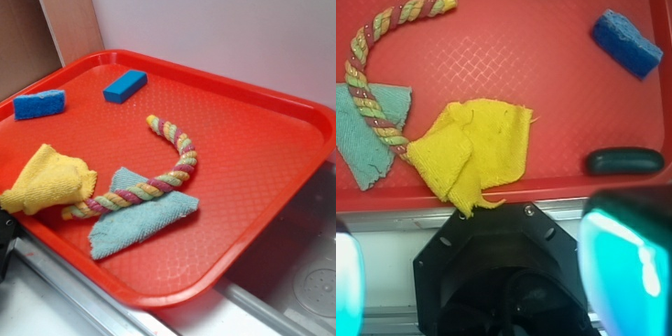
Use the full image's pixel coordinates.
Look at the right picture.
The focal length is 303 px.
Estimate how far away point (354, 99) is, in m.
0.26
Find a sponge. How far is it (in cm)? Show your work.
Location: (627, 44)
Endpoints: (599, 19), (653, 69)
Span in the image = sqrt((653 - 599)^2 + (69 - 19)^2) = 74 px
Actual span ≈ 6.5 cm
Distance = focal length * actual span / span in the image = 303 * 6.5 / 74 = 26.6 cm
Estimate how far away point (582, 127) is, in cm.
27.3
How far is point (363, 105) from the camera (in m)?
0.26
